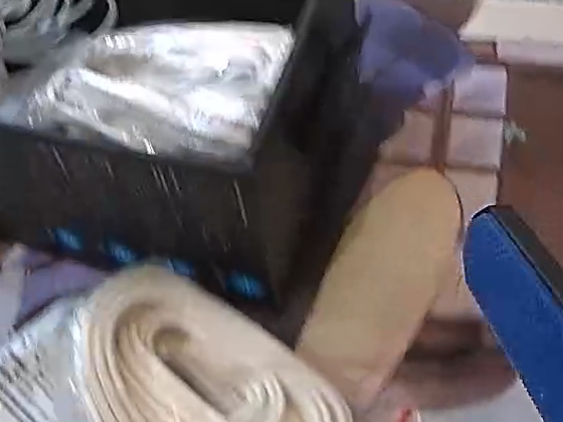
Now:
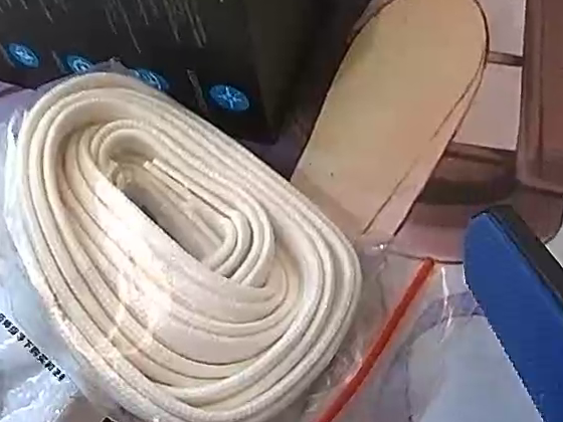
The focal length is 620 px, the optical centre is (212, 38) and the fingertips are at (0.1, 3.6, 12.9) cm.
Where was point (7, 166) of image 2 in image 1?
[73, 346]
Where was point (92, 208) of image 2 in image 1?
[144, 379]
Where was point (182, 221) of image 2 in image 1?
[214, 388]
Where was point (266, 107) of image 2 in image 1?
[275, 290]
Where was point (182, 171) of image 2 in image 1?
[213, 350]
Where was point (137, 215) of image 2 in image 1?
[178, 384]
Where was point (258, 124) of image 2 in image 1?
[269, 304]
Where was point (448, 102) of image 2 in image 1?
[426, 278]
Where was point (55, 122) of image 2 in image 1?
[113, 315]
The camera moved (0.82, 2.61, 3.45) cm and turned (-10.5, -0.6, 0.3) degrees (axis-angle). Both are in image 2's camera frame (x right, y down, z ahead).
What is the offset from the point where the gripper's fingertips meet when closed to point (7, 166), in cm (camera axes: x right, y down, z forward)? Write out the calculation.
Same point in image 1: (73, 346)
Lens distortion: significant, but it mostly cancels in the depth
Corrected for the turn = (73, 346) rotated by (10.5, 0.6, -0.3) degrees = (90, 215)
Disparity in x = 90 − 7 = 83 px
Pixels from centre = 90 − 212 = -122 px
Depth = (focal length × move right − pixels from centre × move ahead) ÷ disparity = (620 × 0.82 − (-122) × 3.45) ÷ 83 = (508.4 − (-420.9)) ÷ 83 = 929.3 ÷ 83 = 11.2 cm
Right of the camera ≈ -3.9 cm
Down from the camera ≈ 2.4 cm
Offset = (right, down, depth) − fingertips = (-3.9, 2.4, 11.2) − (0.1, 3.6, 12.9) = (-4.0, -1.2, -1.7) cm
Between the fingers? maybe
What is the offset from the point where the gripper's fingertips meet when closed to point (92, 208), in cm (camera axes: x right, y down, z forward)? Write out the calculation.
Same point in image 1: (144, 379)
Lens distortion: too large to triangulate
Depth ≈ 11.5 cm
Right of the camera ≈ -2.3 cm
Down from the camera ≈ 3.3 cm
Offset = (right, down, depth) − fingertips = (-2.3, 3.3, 11.5) − (0.1, 3.6, 12.9) = (-2.4, -0.3, -1.4) cm
Between the fingers? maybe
